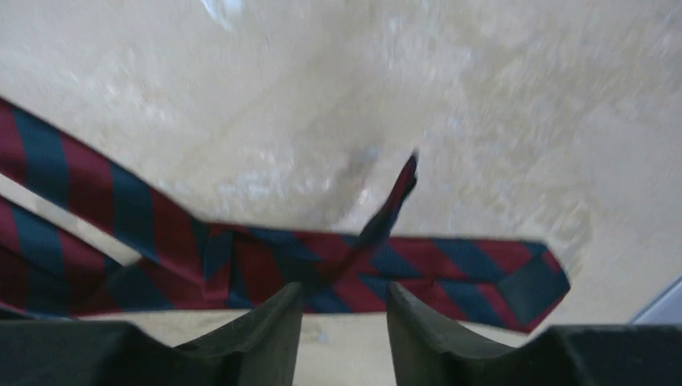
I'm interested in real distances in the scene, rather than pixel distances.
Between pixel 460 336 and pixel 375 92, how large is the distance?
140 mm

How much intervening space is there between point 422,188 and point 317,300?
0.332ft

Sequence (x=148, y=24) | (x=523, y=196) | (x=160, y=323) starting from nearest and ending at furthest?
(x=148, y=24) < (x=523, y=196) < (x=160, y=323)

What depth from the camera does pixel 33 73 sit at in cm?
18.2

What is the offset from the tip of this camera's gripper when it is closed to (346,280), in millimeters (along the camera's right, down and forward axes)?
(2, 19, 85)

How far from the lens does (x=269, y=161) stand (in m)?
0.207

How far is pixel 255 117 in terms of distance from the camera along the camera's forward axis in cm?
19.5

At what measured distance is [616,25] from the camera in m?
0.179

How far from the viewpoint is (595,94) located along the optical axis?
7.65 inches

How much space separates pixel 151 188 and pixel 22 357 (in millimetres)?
204

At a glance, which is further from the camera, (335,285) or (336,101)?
(335,285)

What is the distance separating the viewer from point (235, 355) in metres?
0.066

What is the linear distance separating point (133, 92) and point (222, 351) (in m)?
0.174

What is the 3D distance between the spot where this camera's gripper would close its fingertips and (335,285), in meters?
0.087

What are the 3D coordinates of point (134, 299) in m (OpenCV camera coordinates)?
(-0.118, 0.057, 0.192)

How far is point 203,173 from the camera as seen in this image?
0.209m

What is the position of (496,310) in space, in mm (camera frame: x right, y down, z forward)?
(106, 80, 245)

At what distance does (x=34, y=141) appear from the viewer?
193 mm

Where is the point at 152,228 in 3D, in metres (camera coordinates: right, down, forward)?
(-0.115, 0.018, 0.204)

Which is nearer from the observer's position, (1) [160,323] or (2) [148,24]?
(2) [148,24]

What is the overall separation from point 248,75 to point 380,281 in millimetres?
151

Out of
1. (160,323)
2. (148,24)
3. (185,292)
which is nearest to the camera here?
(148,24)

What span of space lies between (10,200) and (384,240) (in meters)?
0.234

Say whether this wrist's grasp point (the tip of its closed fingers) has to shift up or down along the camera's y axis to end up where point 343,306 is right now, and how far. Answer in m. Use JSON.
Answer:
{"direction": "down", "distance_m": 0.039}

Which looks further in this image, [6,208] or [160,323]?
[160,323]

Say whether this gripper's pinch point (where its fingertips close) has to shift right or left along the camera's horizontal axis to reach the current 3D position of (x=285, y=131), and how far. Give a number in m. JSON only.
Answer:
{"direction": "left", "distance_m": 0.033}

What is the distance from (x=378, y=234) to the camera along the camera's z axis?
0.746ft
